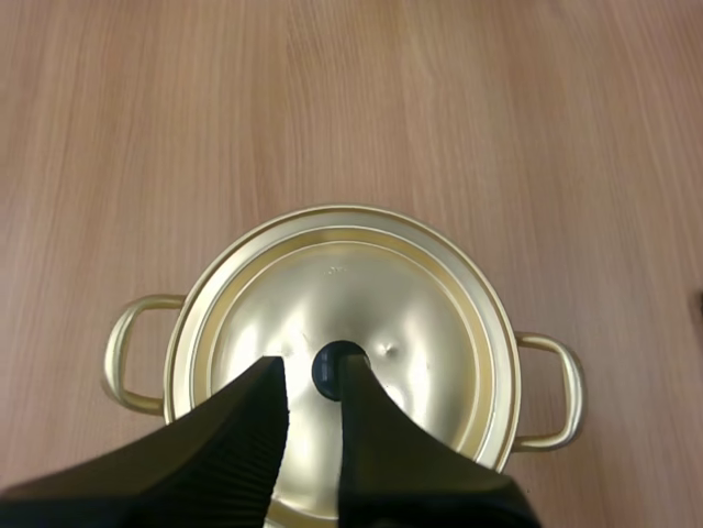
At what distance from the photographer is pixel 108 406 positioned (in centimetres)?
26.4

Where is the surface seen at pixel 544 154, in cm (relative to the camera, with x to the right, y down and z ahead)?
(14.1, -8.3, 32.4)

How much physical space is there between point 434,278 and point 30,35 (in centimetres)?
37.0

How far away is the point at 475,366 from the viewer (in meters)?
0.216

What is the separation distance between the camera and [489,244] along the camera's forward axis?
11.90 inches

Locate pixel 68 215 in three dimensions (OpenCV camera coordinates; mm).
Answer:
(-204, -34, 297)

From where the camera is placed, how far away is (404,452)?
6.5 centimetres

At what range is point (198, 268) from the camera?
289 mm

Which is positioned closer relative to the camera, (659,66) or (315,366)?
(315,366)

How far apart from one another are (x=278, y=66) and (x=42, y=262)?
0.222 meters

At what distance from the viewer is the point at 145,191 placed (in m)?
0.304

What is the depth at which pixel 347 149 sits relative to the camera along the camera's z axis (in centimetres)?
31.8

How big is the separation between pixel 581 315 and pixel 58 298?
0.352m

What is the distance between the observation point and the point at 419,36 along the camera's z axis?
13.70 inches

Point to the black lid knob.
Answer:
[331, 373]

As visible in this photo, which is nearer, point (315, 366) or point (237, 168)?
point (315, 366)

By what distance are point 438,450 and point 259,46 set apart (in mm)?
353

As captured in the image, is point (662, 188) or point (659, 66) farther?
point (659, 66)
